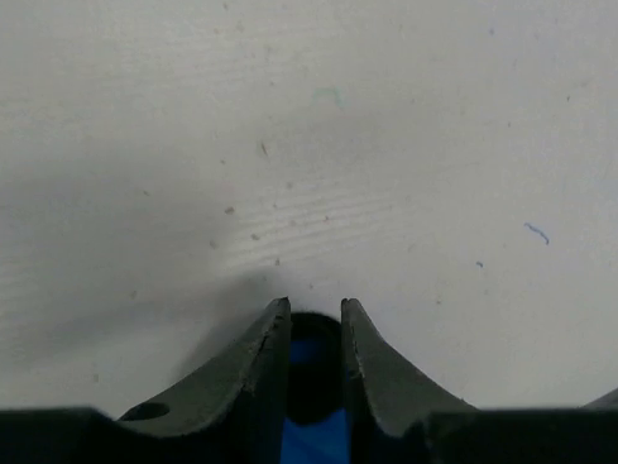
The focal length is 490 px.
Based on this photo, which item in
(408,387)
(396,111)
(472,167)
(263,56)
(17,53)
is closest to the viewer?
(408,387)

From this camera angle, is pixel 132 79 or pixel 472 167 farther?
pixel 472 167

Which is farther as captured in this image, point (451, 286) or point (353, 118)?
point (451, 286)

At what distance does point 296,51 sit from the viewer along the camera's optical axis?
0.206 m

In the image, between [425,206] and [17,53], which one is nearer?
[17,53]

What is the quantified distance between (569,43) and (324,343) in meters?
0.211

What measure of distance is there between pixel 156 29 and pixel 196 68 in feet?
0.064

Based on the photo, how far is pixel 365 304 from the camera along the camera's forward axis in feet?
0.795

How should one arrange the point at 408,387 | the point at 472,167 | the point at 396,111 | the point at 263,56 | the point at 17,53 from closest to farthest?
1. the point at 408,387
2. the point at 17,53
3. the point at 263,56
4. the point at 396,111
5. the point at 472,167

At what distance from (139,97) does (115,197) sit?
3.9cm

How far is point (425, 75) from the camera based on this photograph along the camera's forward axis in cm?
23.1

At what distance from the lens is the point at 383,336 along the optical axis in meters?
0.250

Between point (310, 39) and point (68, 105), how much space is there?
9.7 cm

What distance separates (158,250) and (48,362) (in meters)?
0.058

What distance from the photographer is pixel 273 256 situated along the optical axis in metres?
0.219

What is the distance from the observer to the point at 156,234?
199 millimetres

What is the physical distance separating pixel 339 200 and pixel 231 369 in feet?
0.466

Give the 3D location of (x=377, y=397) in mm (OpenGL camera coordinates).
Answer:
(11, -26, -78)

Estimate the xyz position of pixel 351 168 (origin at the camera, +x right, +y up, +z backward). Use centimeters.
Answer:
(2.0, 2.9, -22.6)

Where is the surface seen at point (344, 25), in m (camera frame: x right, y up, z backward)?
(0.015, 0.089, -0.211)

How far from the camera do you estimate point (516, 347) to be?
0.288 meters

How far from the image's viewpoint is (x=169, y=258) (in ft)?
0.666

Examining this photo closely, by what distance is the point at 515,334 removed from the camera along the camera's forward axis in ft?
0.938
